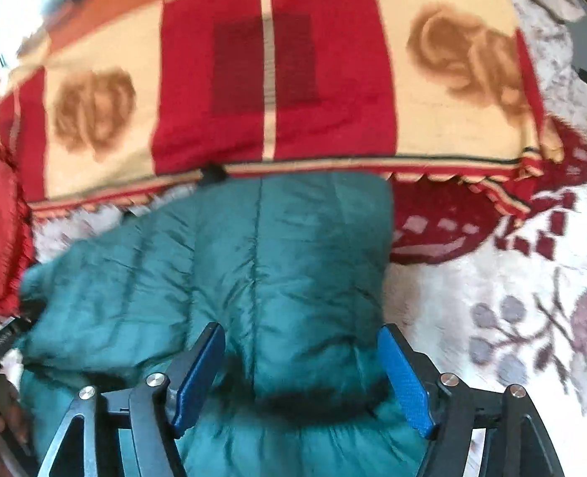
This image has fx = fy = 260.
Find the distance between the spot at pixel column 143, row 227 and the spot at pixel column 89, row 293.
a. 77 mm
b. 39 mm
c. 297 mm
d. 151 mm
a.
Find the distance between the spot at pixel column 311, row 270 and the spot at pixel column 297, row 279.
9 mm
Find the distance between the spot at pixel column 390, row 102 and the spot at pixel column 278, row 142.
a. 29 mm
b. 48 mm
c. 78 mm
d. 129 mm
d.
